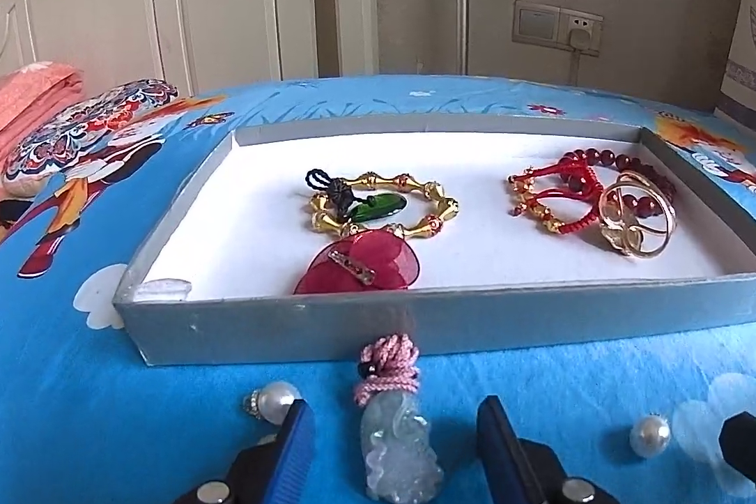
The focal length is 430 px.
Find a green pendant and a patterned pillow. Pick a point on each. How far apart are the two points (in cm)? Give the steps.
Green pendant: pixel (376, 206), depth ≈ 20.7 cm
Patterned pillow: pixel (55, 147), depth ≈ 48.5 cm
Offset in the image plane ≈ 56.5 cm
Depth offset = 48.5 − 20.7 = 27.8 cm
Straight-line distance = √(offset in the image plane² + depth offset²) = √(56.5² + 27.8²) = 63.0 cm
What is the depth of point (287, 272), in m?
0.182
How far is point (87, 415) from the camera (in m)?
0.127
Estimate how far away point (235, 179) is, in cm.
23.3
